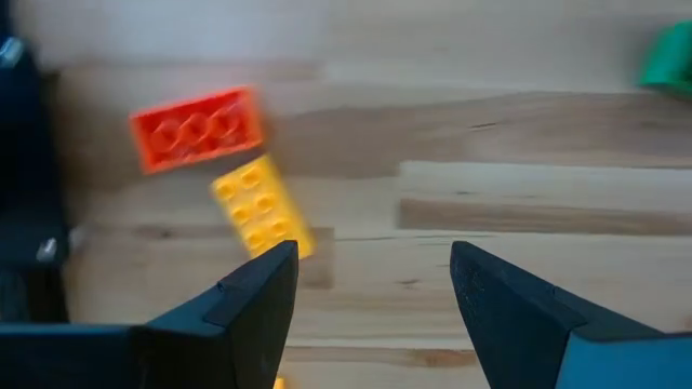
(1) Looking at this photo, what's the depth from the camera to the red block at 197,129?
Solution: 19.0 cm
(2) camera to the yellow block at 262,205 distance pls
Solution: 20.0 cm
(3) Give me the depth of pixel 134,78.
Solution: 20.2 cm
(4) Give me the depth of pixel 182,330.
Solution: 5.6 cm
